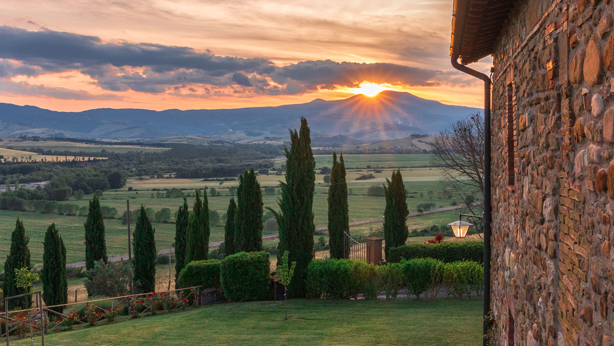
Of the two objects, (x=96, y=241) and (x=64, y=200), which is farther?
(x=64, y=200)

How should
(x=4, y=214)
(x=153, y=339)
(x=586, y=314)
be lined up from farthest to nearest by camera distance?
(x=4, y=214)
(x=153, y=339)
(x=586, y=314)

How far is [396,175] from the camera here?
22806mm

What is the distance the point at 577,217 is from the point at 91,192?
75.9 meters

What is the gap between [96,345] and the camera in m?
14.2

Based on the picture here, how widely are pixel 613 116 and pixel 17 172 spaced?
8428cm

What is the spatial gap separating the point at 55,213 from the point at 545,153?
6772 centimetres

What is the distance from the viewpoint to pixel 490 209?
717 cm

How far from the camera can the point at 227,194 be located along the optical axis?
73618 millimetres

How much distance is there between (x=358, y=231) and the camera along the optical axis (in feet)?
164

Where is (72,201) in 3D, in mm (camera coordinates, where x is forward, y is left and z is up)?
(68552, 28457, -3406)

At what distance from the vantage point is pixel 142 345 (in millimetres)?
13867

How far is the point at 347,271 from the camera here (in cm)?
1882

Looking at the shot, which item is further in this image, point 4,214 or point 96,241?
point 4,214

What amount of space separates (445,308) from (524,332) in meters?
12.6

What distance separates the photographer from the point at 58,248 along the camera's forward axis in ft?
69.1

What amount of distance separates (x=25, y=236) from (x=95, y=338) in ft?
27.9

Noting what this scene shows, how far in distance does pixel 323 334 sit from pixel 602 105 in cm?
1279

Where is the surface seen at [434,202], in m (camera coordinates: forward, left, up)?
(66.16, -16.74, -3.87)

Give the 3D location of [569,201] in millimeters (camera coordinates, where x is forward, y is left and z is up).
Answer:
(2660, -1422, -154)

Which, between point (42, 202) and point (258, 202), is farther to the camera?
point (42, 202)

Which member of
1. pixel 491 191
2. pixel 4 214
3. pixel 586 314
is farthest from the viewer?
pixel 4 214

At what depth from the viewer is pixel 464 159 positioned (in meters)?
23.1
